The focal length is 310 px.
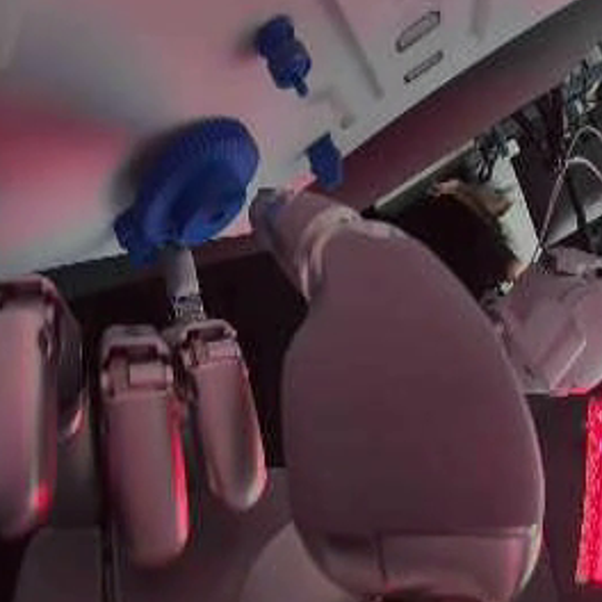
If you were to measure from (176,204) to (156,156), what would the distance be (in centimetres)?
1.9

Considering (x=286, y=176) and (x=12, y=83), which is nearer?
(x=12, y=83)

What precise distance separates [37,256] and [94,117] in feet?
0.263

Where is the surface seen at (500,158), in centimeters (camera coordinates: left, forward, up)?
(-84.9, 110.8, 47.0)

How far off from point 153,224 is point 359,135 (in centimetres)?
15.9

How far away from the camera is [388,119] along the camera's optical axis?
8.38 inches

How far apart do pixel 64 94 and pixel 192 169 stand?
0.191ft

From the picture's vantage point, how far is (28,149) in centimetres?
6.6

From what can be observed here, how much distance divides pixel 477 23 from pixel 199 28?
15.0cm

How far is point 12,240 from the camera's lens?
0.304 ft

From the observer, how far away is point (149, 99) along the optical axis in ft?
0.278

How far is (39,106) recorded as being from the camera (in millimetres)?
58

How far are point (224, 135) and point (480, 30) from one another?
156 millimetres

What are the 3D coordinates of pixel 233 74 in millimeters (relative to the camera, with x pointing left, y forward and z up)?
(23, 98, 66)

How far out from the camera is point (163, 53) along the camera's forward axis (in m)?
0.073

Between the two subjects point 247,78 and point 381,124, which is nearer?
point 247,78

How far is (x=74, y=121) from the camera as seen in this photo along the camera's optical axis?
7.1 centimetres

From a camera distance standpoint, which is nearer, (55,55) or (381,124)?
(55,55)

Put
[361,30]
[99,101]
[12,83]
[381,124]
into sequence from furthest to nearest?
[381,124] → [361,30] → [99,101] → [12,83]

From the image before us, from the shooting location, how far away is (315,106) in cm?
15.0

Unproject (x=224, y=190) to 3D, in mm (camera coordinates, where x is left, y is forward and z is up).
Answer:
(31, 123, 37)

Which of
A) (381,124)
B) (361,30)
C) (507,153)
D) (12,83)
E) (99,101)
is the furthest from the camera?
(507,153)

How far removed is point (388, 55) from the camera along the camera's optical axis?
124 millimetres
